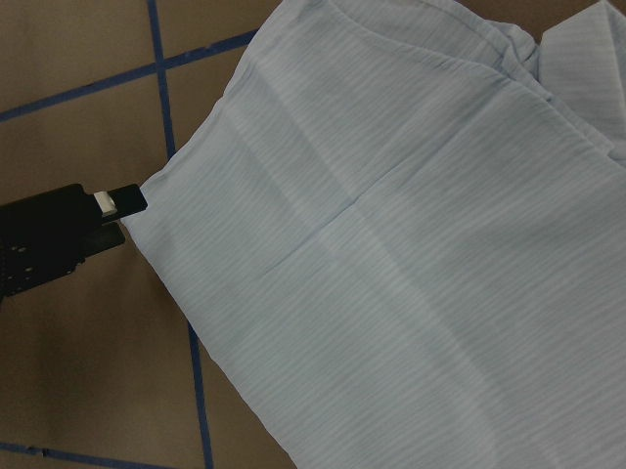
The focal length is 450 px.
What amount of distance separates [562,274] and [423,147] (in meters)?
0.128

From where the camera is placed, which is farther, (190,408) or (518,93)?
(190,408)

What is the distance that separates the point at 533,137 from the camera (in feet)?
0.984

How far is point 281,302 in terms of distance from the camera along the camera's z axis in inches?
15.11

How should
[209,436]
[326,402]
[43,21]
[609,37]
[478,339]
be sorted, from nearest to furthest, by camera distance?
[609,37]
[478,339]
[326,402]
[209,436]
[43,21]

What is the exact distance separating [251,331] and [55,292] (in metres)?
0.249

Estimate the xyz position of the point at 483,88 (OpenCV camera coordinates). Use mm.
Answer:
(116, -100, 311)

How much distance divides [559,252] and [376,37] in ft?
0.657

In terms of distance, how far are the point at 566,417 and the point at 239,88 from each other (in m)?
0.347

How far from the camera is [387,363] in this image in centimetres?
35.2

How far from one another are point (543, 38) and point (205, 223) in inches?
11.62

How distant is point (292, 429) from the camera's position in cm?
37.0

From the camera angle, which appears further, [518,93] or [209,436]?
[209,436]

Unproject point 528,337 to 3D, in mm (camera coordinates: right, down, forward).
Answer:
(147, 72, 311)

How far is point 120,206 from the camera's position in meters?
0.363

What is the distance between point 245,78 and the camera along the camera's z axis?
37.8cm

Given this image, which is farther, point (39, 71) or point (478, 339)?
point (39, 71)

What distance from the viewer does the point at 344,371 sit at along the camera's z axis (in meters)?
0.364

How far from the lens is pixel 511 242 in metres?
0.312

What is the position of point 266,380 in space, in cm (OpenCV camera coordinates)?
(-4.0, 12.4, 38.0)

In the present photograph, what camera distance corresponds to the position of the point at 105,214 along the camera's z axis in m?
0.353

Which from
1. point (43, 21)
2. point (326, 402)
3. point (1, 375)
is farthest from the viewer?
point (1, 375)

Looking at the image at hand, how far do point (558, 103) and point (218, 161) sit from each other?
0.265m
